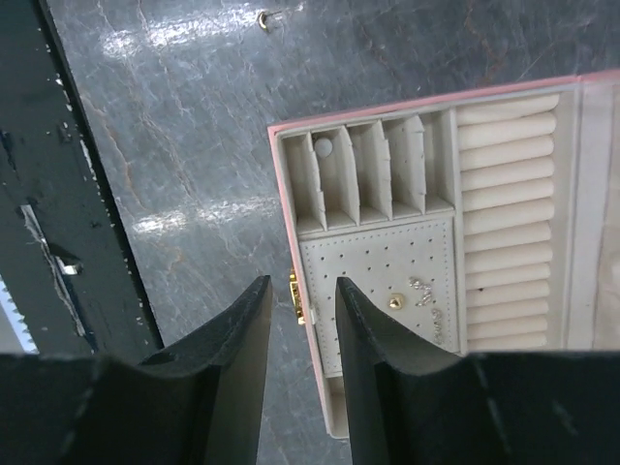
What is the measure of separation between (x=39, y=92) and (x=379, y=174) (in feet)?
0.858

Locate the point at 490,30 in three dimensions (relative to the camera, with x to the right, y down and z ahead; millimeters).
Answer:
(129, -143, 265)

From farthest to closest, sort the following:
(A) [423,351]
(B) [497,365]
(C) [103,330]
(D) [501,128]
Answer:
(C) [103,330]
(D) [501,128]
(A) [423,351]
(B) [497,365]

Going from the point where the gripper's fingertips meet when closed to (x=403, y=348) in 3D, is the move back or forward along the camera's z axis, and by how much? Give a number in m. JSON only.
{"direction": "back", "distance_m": 0.069}

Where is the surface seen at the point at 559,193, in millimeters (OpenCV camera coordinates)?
(153, -24, 228)

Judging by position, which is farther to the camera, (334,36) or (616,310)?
(334,36)

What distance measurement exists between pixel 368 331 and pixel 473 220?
176mm

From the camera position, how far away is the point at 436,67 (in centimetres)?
27.3

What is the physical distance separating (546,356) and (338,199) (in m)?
0.223

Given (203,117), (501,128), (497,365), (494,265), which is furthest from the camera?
(203,117)

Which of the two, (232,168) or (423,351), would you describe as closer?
(423,351)

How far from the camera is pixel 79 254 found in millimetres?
325

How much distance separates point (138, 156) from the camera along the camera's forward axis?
299 mm

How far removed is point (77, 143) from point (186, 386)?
312mm

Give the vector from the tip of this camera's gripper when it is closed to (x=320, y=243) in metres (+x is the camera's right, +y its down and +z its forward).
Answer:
(0.009, -0.014, 0.085)

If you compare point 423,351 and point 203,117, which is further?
point 203,117

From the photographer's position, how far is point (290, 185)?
0.234 meters

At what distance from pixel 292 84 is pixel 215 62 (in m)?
0.058

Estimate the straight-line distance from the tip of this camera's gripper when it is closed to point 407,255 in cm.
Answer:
11.1

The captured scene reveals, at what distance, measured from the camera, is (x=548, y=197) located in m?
0.235

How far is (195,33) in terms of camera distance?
26.9cm

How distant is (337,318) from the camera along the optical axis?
145mm

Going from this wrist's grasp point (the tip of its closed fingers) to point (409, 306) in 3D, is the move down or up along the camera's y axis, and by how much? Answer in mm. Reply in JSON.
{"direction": "down", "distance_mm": 28}

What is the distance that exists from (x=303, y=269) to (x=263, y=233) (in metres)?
0.089

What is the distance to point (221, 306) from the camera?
34.2 cm

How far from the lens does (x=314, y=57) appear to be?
0.273m

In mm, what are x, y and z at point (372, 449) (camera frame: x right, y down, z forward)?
(12, 42, 73)
